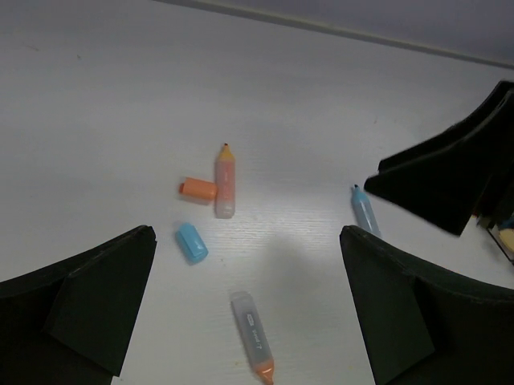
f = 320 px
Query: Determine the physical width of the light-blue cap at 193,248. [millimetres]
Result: 24 mm
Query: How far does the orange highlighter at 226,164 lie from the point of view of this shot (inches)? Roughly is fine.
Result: 16 in
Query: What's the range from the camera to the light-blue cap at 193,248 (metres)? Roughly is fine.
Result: 0.35 m
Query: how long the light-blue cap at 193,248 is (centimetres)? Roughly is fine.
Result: 5 cm
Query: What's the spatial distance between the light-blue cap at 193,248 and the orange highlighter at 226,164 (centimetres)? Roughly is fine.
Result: 12 cm
